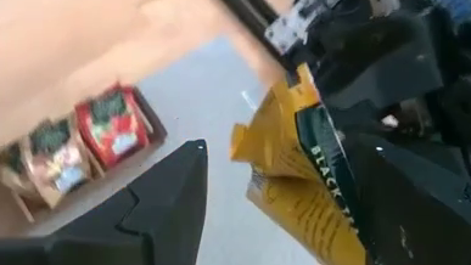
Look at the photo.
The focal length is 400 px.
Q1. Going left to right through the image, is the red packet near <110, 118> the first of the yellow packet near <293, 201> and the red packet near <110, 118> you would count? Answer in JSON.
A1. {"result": "yes"}

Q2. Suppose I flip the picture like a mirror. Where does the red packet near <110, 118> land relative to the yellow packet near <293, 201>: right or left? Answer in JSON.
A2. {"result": "right"}

